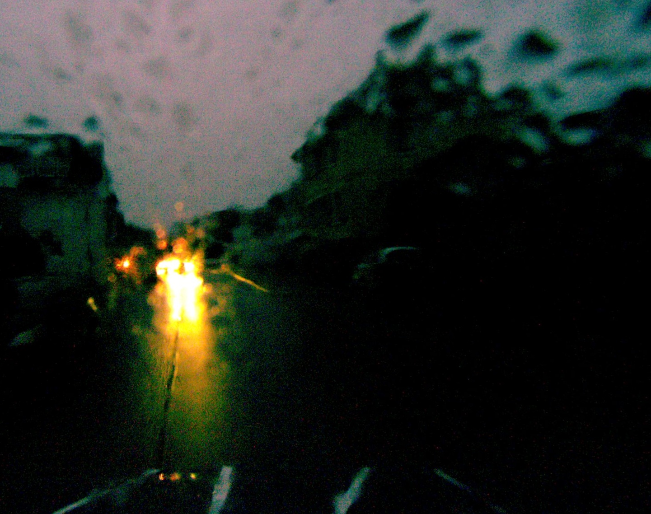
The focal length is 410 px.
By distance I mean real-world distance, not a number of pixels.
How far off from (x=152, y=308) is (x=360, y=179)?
10436mm

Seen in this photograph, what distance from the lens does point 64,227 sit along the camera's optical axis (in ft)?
74.5

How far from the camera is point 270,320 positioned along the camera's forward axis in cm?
1005

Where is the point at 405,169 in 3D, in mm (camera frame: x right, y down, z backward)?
(3235, -3790, -19277)

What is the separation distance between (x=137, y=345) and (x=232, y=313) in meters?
3.82

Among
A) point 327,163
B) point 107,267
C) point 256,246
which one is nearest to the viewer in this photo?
point 327,163

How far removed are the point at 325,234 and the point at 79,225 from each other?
15138 millimetres

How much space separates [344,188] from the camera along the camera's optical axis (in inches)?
761

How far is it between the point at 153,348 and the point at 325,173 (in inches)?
644

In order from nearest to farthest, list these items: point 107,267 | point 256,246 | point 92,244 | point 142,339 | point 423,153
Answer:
point 142,339 < point 423,153 < point 92,244 < point 107,267 < point 256,246

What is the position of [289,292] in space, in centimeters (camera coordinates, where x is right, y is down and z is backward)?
(-145, 138, -1577)

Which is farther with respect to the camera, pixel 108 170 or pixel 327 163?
pixel 108 170

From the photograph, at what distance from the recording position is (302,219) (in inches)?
1112

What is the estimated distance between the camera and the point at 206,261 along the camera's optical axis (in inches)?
2232

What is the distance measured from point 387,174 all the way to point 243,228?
51599mm

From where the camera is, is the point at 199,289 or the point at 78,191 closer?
the point at 199,289

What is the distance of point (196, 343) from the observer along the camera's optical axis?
7.78 m

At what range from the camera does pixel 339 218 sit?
19973 millimetres

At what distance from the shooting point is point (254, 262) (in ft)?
125

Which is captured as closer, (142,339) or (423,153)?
(142,339)

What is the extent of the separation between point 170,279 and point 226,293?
16.2 m

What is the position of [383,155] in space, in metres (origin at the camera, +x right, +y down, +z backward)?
(2.33, -4.39, -18.99)

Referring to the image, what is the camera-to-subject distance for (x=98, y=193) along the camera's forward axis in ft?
82.2
